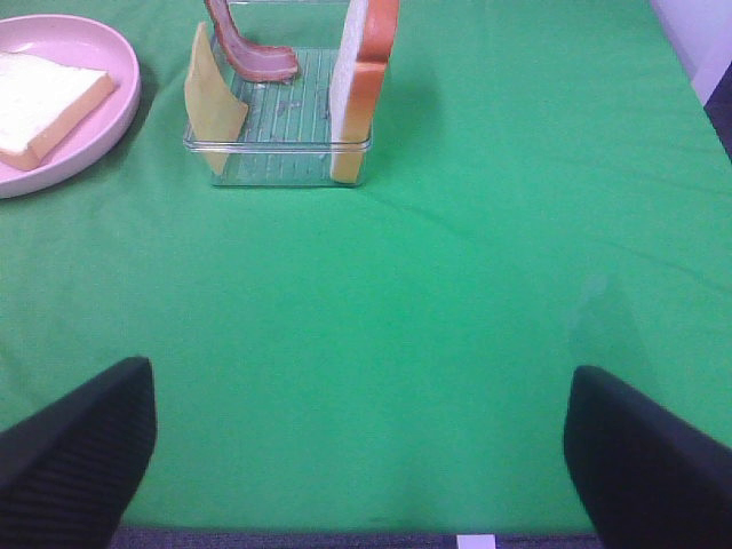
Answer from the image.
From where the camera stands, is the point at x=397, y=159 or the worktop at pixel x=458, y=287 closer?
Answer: worktop at pixel x=458, y=287
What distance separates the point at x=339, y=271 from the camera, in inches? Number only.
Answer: 15.3
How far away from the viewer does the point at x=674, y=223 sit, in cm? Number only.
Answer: 41.1
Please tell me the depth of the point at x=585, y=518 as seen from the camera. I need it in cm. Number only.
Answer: 30.3
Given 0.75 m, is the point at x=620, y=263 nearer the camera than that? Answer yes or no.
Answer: yes
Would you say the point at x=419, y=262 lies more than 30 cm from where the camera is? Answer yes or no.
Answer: yes
